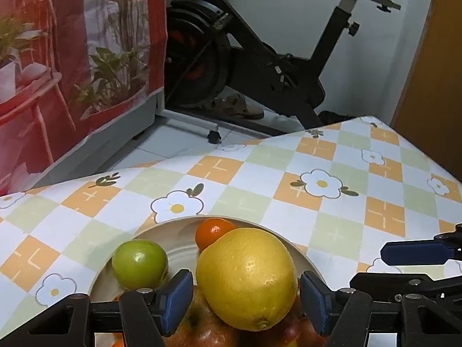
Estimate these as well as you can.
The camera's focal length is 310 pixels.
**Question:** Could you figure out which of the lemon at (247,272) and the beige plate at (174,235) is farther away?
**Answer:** beige plate

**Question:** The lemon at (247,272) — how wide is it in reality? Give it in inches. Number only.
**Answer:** 1.8

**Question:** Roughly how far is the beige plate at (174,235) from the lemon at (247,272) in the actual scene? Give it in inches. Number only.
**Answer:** 6.2

